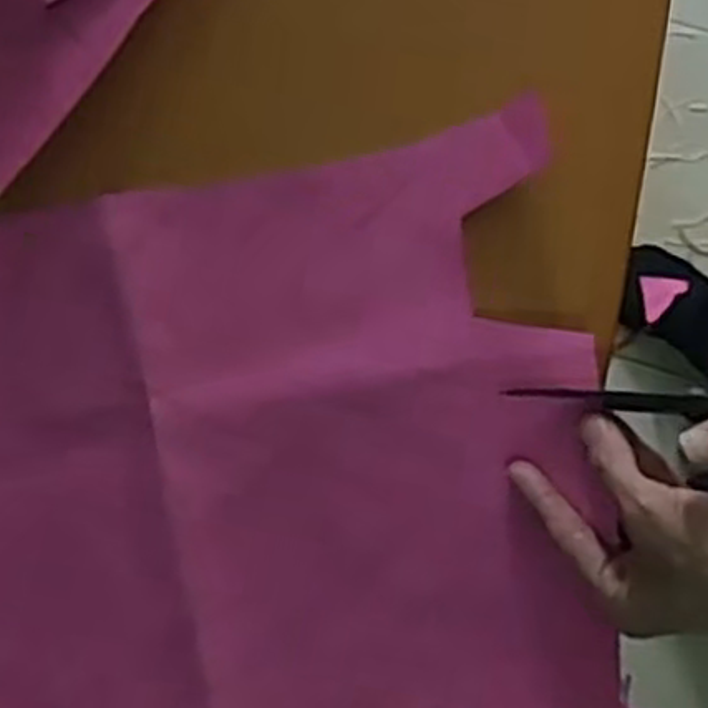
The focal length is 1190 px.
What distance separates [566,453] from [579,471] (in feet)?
0.04

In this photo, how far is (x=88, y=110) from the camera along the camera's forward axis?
66.3 centimetres

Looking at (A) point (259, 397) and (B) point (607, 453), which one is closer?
(B) point (607, 453)

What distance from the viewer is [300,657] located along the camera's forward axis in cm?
60.6

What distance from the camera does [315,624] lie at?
60.8 centimetres

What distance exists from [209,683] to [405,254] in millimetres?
236

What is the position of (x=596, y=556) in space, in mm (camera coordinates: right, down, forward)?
(110, 92, 537)

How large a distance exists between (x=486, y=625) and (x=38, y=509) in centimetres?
23.1

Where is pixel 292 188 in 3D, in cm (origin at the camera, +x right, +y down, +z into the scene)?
(-3.2, -8.8, 63.1)

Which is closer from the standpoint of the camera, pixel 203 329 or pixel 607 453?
pixel 607 453

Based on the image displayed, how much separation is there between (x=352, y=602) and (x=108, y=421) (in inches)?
6.04

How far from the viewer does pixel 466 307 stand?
609 millimetres

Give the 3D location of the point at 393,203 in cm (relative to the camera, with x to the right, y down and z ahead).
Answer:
(2.2, -8.0, 62.5)

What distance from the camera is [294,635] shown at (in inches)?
23.95

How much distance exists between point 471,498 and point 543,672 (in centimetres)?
8.9

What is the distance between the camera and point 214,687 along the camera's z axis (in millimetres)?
608

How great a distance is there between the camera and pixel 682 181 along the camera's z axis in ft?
4.40

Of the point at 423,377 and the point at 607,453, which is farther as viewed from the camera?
the point at 423,377

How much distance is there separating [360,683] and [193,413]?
0.16m

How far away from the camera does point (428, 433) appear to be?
0.60 m

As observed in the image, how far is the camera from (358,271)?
0.62 m
